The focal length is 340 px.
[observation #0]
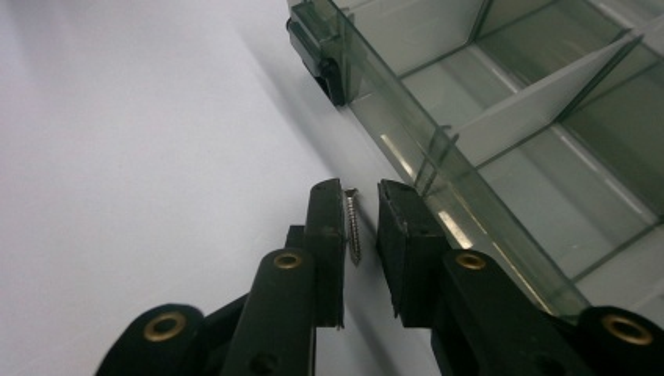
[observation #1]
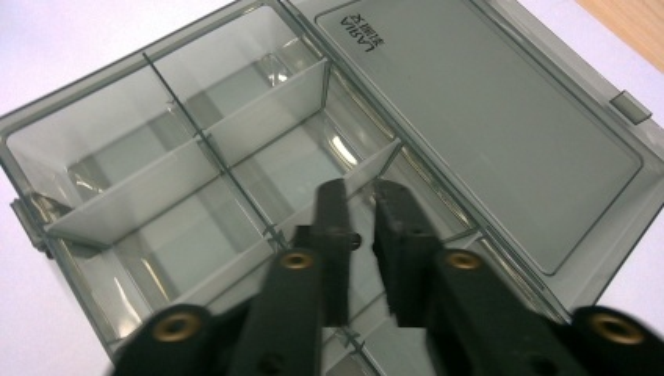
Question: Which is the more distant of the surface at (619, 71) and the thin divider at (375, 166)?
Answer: surface at (619, 71)

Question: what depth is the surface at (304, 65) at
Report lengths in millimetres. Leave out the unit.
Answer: 193

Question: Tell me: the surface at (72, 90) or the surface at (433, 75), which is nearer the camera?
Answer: surface at (72, 90)

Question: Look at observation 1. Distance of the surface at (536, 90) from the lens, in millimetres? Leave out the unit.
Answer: 196

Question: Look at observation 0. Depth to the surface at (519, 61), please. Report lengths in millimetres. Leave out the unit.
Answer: 130

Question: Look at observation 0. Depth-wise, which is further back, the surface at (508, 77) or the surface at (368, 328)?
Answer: surface at (508, 77)

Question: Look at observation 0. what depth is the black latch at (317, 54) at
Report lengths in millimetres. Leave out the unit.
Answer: 110

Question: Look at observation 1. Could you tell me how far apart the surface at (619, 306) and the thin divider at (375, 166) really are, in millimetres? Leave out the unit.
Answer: 142

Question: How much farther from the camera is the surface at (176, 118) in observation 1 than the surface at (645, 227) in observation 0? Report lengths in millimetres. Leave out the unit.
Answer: 66

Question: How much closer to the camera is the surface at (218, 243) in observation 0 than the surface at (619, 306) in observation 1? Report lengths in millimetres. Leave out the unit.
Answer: 51

